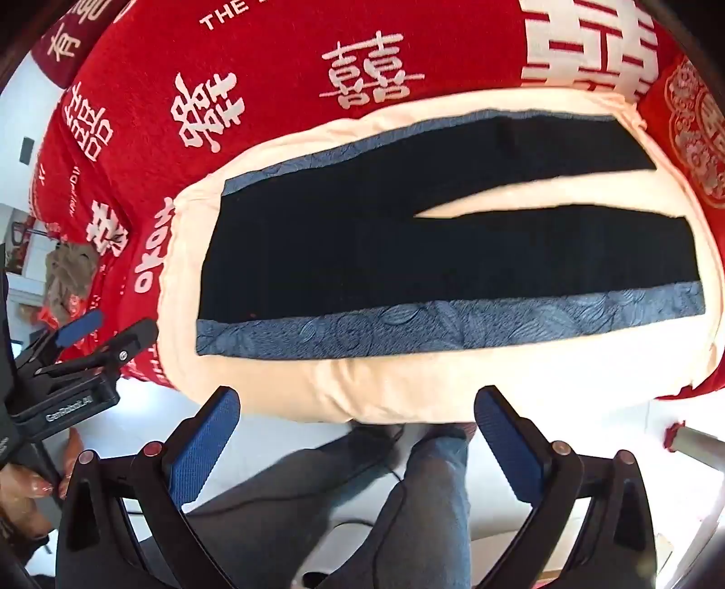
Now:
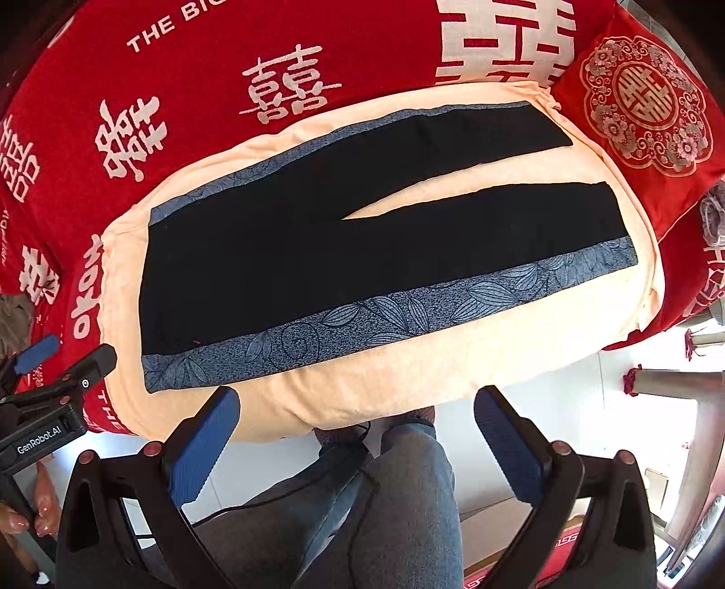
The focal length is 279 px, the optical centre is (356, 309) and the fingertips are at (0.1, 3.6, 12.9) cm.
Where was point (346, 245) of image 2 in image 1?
[414, 244]
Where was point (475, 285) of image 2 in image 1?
[540, 307]
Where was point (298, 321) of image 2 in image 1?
[355, 312]
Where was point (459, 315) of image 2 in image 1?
[517, 335]
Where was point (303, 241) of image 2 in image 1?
[372, 230]
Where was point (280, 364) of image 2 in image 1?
[330, 351]
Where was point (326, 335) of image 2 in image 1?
[381, 331]
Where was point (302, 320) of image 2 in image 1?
[360, 311]
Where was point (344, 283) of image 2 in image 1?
[408, 284]
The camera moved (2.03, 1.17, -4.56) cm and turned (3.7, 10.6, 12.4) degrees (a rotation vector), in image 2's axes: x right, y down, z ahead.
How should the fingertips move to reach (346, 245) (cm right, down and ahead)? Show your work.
Same point in image 1: (414, 244)
Lens distortion: too large to triangulate
Estimated depth ~ 33.3 cm
Right of the camera ~ -1.1 cm
Down from the camera ~ -7.8 cm
From the fingertips = (right, down, depth) - fingertips = (-1.1, -7.8, 33.3) - (0.1, 3.6, 12.9) = (-1.2, -11.4, 20.4) cm
Between the fingers? no
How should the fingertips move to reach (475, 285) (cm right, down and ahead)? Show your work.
Same point in image 1: (540, 307)
Lens distortion: too large to triangulate
Estimated depth ~ 30.4 cm
Right of the camera ~ 13.9 cm
Down from the camera ~ -2.8 cm
From the fingertips = (right, down, depth) - fingertips = (13.9, -2.8, 30.4) - (0.1, 3.6, 12.9) = (13.8, -6.4, 17.5) cm
Between the fingers? no
